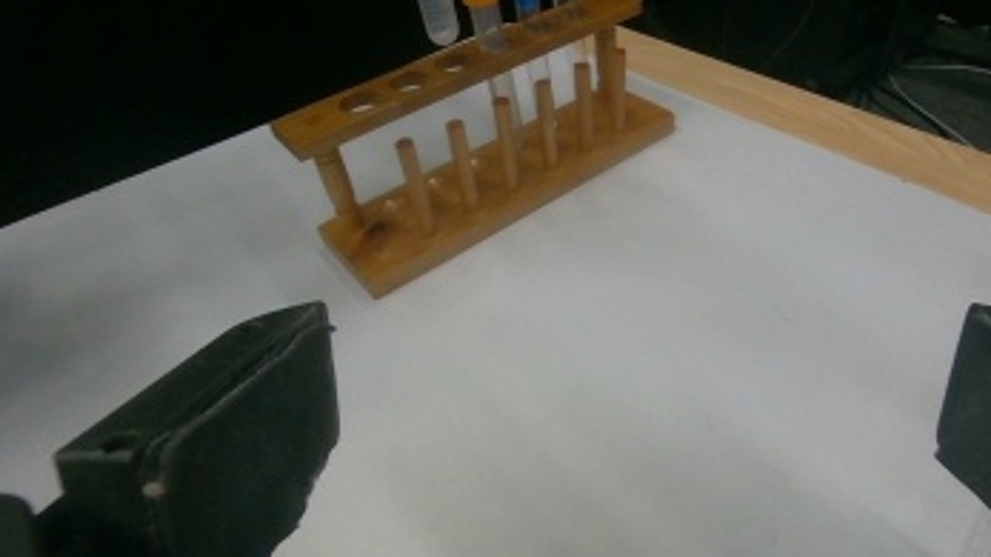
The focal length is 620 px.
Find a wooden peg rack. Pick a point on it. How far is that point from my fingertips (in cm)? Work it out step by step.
Where the fingertips would meet: pixel (622, 326), depth ≈ 11.2 cm
Wooden peg rack: pixel (398, 232), depth ≈ 35.9 cm
Ahead = object depth - fingertip depth = 35.9 - 11.2 = 24.7 cm
Right of the fingertips ≈ -11.0 cm
Down from the fingertips ≈ -4.0 cm
Straight-line distance = sqrt(ahead^2 + right^2 + down^2) = sqrt(24.7^2 + (-11.0)^2 + (-4.0)^2) = 27.3 cm
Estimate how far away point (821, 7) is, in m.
1.412
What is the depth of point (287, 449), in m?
0.074
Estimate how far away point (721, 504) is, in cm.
24.5
